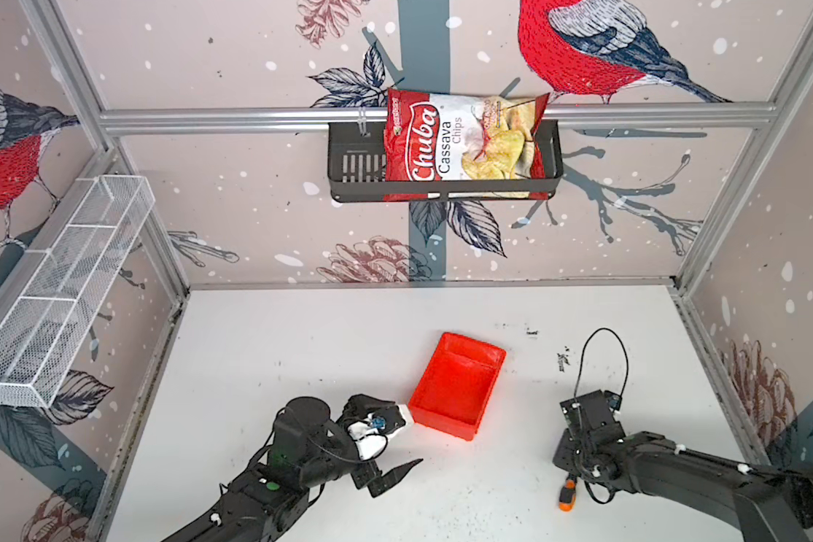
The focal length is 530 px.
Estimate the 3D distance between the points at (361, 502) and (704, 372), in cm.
74.2
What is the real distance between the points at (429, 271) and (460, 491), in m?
0.54
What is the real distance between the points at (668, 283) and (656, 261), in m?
0.08
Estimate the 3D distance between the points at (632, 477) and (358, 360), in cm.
59.2
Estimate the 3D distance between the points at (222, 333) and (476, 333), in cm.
54.7
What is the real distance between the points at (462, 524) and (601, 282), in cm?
68.4
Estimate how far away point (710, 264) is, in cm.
119.0
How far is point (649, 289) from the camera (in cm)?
123.0
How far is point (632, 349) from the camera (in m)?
1.12
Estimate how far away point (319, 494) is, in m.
0.74
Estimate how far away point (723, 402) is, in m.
1.05
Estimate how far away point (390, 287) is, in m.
1.29
